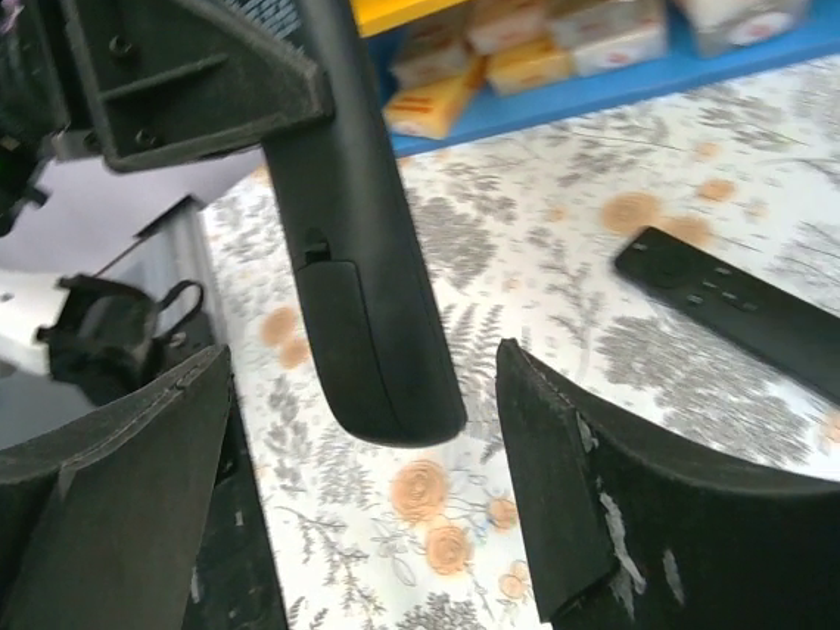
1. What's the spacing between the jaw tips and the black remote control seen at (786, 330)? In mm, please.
267
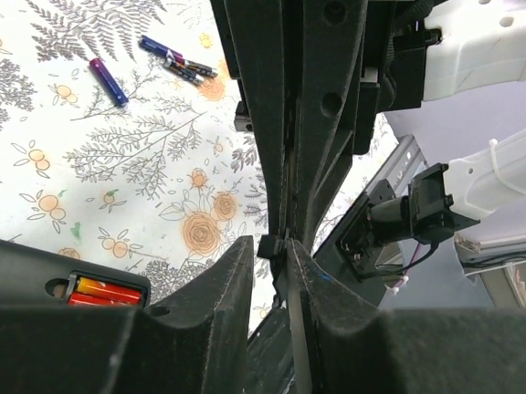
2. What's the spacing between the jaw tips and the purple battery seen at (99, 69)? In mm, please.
248
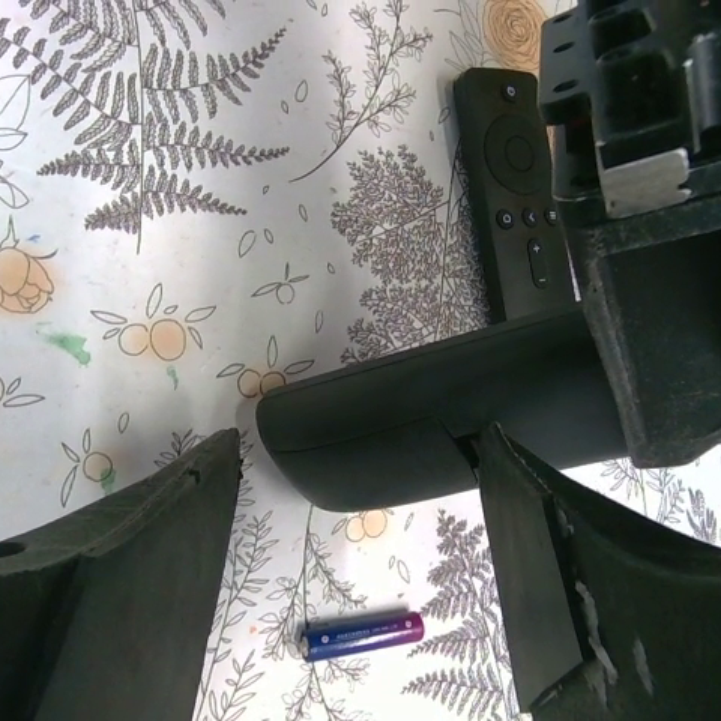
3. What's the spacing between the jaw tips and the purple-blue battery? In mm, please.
85
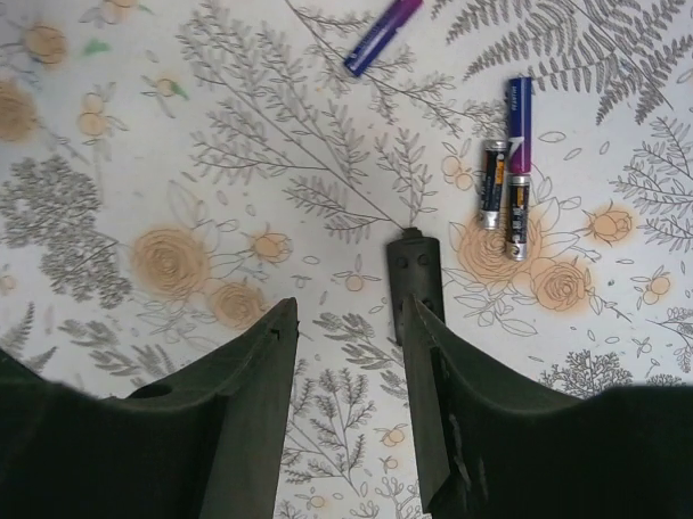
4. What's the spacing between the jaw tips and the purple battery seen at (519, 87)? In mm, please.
129
